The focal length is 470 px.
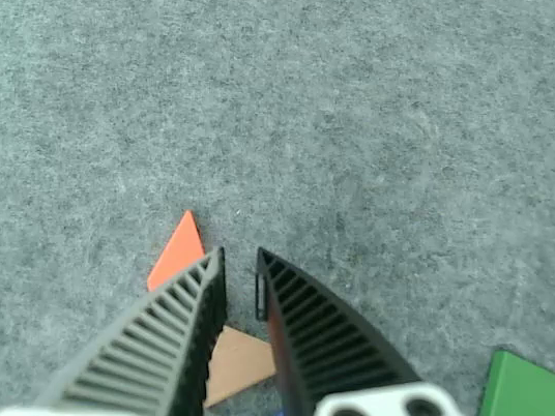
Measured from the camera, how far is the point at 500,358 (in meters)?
0.19

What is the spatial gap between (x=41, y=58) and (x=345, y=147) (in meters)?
0.15

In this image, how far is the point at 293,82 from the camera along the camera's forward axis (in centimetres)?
23.9

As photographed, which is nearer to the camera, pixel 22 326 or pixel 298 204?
pixel 22 326

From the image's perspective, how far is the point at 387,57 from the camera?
0.25m

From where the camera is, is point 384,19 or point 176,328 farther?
point 384,19

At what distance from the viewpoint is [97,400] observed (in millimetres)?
79

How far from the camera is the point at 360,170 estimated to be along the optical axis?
0.23 meters

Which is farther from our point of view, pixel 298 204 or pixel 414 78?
pixel 414 78

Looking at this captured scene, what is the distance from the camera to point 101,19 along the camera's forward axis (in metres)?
0.24

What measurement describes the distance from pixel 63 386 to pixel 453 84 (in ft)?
0.78

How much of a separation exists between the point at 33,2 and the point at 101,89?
0.211 ft

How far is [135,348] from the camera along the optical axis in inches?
3.62

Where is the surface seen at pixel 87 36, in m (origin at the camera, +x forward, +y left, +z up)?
(0.234, 0.095, 0.086)

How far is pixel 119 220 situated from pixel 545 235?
0.646ft

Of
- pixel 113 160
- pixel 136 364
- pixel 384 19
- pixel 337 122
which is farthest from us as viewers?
pixel 384 19

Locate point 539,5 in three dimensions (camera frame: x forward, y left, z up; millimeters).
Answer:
(284, -160, 123)

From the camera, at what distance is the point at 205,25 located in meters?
0.25

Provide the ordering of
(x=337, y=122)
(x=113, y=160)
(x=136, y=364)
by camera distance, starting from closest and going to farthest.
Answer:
(x=136, y=364)
(x=113, y=160)
(x=337, y=122)

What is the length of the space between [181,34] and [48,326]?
153 millimetres

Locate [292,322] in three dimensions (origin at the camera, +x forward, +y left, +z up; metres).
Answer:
(0.106, -0.003, -0.026)

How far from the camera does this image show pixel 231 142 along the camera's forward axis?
22.2 centimetres

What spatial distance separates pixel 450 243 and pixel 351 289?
53mm
